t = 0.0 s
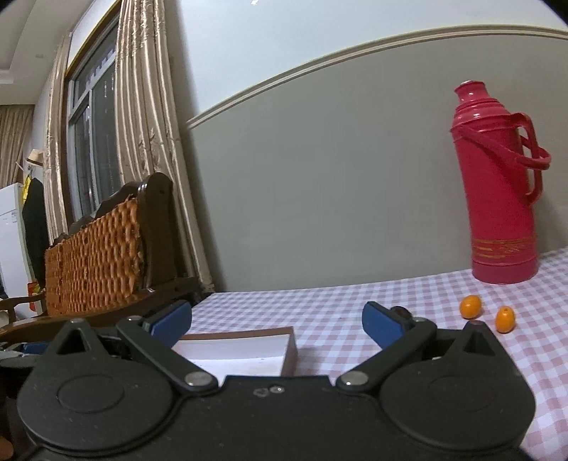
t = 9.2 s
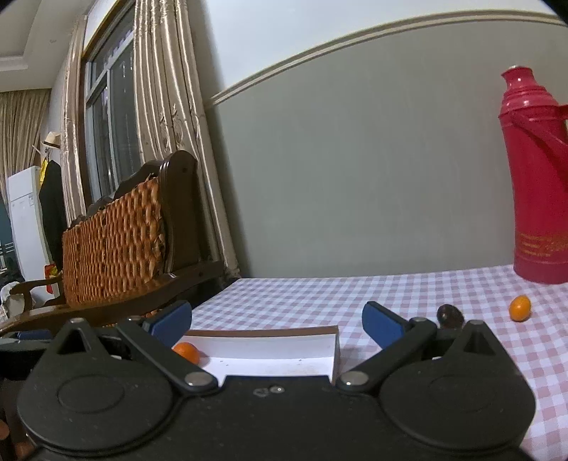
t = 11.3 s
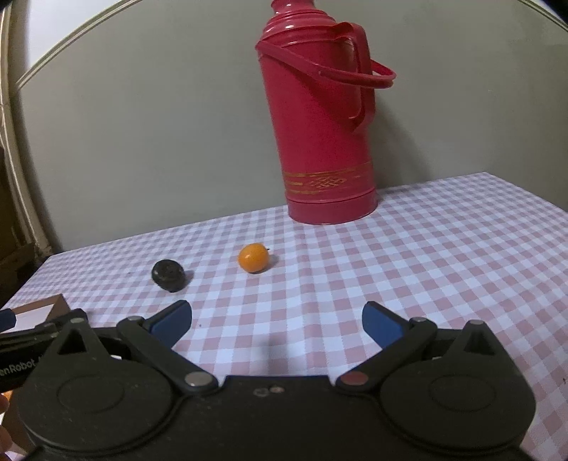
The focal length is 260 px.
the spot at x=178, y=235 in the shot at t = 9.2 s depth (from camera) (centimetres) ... 66.2
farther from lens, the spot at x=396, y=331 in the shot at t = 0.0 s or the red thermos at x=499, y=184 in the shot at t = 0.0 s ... red thermos at x=499, y=184 in the shot at t = 0.0 s
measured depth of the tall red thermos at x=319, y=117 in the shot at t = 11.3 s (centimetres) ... 31.2
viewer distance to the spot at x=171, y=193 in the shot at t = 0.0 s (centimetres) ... 75.1
